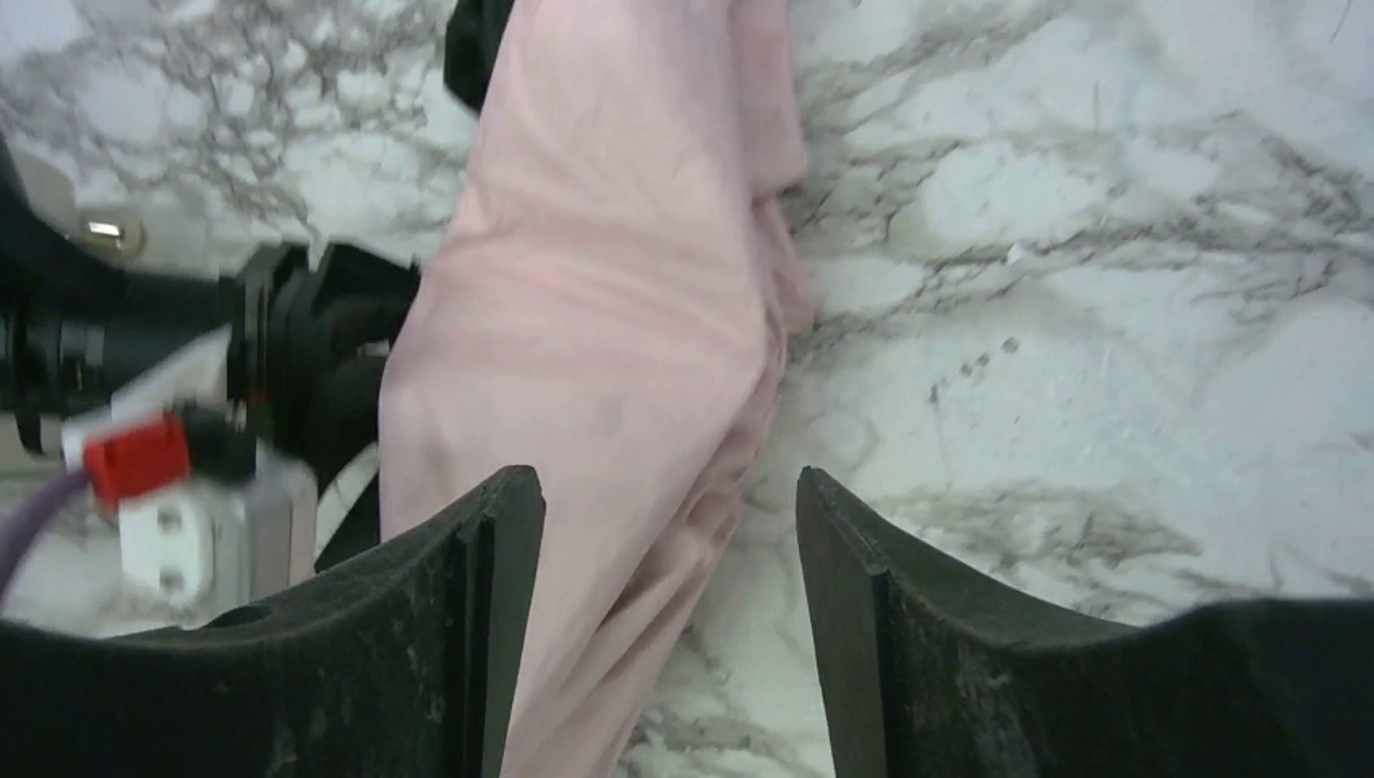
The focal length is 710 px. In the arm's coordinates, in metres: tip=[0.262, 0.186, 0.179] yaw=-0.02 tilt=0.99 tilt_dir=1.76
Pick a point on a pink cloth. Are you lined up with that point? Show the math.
Pink cloth: pixel (588, 357)
Spot straight below the gripper: (798, 468)
Offset right in the image ≈ -0.059 m
Offset up in the image ≈ 0.041 m
Image right, in the arm's axes = (cos(yaw), sin(yaw)) = (cos(-0.02), sin(-0.02)) = (1.000, -0.020)
Image up, in the arm's axes = (-sin(yaw), cos(yaw)) = (0.020, 1.000)
Move = offset right × image right + offset up × image up = -0.059 × (1.000, -0.020) + 0.041 × (0.020, 1.000) = (-0.058, 0.042) m
Goal = tip + move = (0.262, 0.186) + (-0.058, 0.042) = (0.204, 0.228) m
Length of the move = √((-0.058)² + 0.042²) = 0.072 m
Lined up (within 0.02 m)? 0.072 ≥ 0.02, so no
